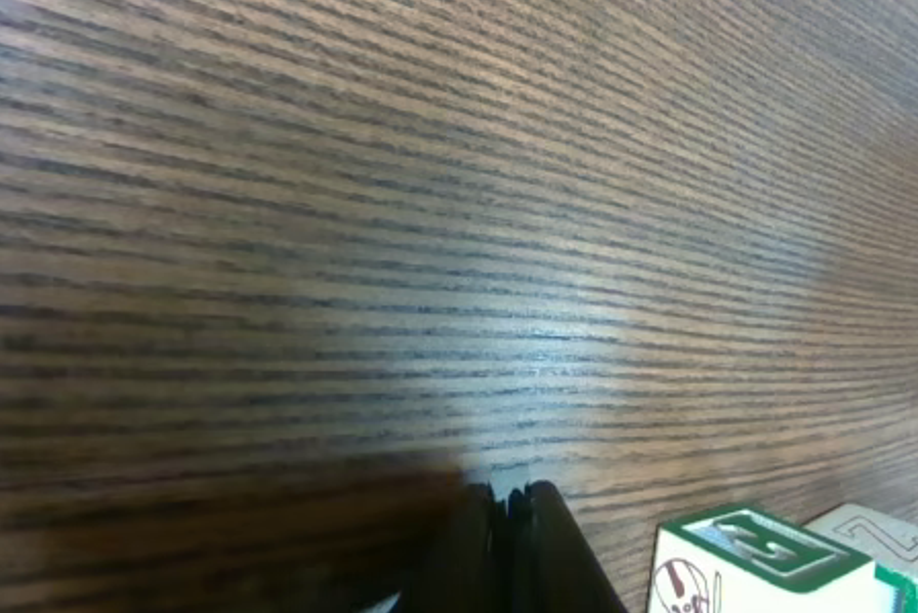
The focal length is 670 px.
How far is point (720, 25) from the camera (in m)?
0.123
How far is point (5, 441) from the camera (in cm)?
6.1
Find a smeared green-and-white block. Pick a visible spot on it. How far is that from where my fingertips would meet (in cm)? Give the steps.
Where the fingertips would meet: at (508, 518), depth ≈ 9.5 cm
Smeared green-and-white block: at (761, 585), depth ≈ 11.0 cm
Ahead = object depth − fingertip depth = 11.0 − 9.5 = 1.5 cm
Right of the fingertips ≈ 4.2 cm
Down from the fingertips ≈ 1.7 cm
Straight-line distance = √(ahead² + right² + down²) = √(1.5² + 4.2² + 1.7²) = 4.8 cm
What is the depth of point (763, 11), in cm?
13.2
